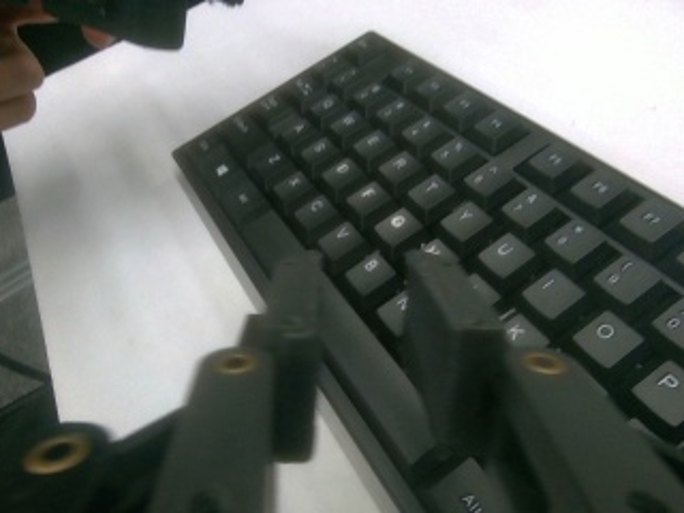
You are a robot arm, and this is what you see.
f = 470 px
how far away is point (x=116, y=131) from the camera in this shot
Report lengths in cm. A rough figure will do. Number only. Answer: 28
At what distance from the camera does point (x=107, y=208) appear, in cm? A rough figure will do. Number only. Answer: 24
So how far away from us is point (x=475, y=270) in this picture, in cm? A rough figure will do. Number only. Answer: 16
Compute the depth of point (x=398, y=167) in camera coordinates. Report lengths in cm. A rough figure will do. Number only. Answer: 19
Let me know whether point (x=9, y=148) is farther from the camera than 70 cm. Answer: No
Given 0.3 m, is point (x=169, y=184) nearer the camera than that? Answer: Yes
